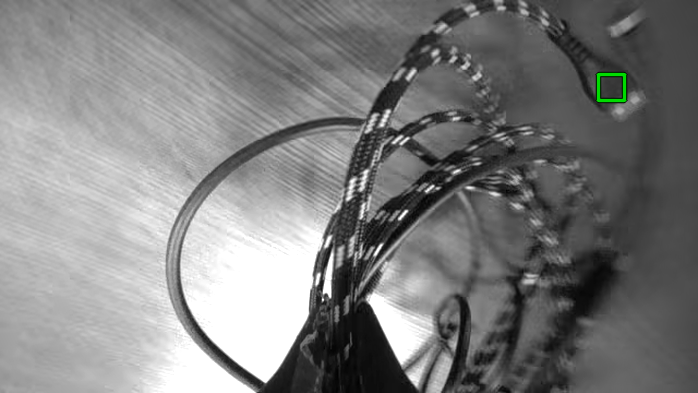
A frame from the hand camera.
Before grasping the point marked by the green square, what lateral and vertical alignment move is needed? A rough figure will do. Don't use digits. Thirteen centimetres to the right, four centimetres up
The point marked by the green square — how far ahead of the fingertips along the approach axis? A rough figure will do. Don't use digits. Eleven centimetres
